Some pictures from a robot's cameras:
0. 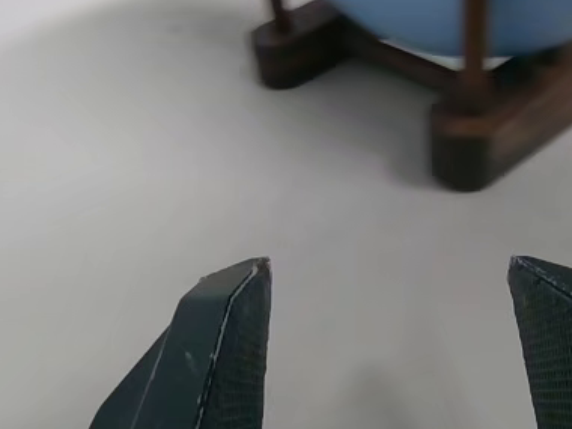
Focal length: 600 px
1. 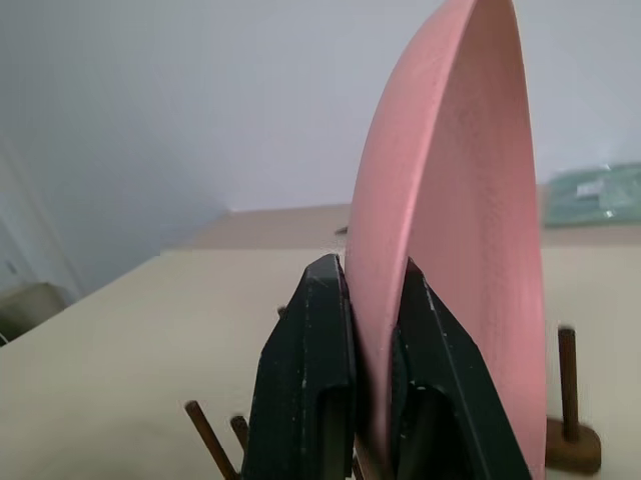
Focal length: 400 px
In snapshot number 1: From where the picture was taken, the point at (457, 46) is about 0.070 m away.
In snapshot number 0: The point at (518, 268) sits 0.097 m from the camera.
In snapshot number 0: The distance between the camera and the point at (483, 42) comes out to 0.157 m.
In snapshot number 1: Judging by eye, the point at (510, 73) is 0.166 m from the camera.
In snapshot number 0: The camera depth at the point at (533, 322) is 0.090 m.
